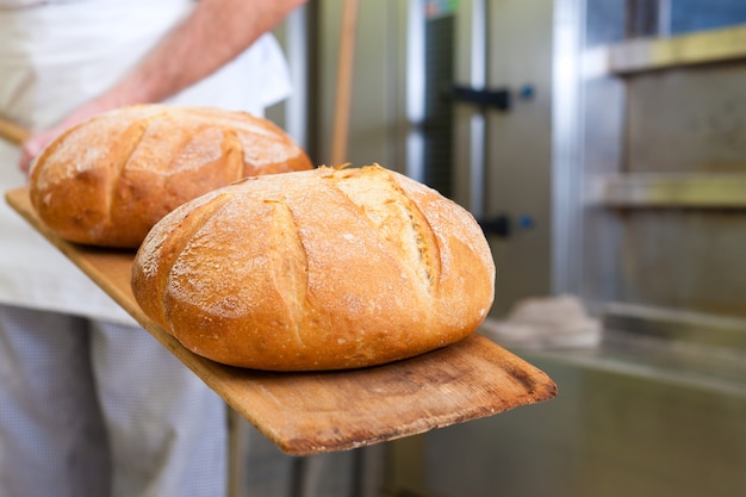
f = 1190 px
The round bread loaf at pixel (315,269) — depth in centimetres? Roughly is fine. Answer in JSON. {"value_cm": 87}
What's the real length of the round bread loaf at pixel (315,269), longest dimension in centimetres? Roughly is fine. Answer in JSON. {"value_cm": 27}
